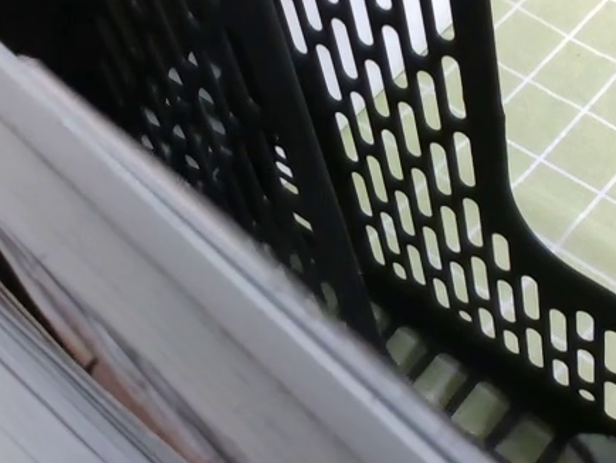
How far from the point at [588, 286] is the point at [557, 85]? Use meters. 0.251 m
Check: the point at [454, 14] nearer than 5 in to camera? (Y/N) N
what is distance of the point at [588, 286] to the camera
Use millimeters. 351 mm
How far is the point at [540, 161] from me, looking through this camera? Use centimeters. 53.0 cm
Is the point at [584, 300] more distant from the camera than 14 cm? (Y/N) Y
